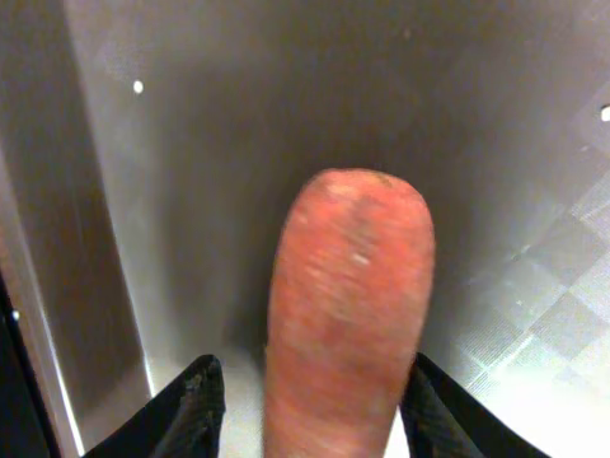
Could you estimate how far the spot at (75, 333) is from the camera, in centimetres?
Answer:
I'd say 9.6 cm.
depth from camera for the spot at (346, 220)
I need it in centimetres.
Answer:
It's 7.0 cm away.
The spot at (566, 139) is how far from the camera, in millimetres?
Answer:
About 80 mm from the camera.
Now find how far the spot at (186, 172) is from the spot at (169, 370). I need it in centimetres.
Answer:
approx 4.9 cm
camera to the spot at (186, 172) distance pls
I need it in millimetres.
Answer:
I'd estimate 91 mm.
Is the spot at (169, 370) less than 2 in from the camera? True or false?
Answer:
False.
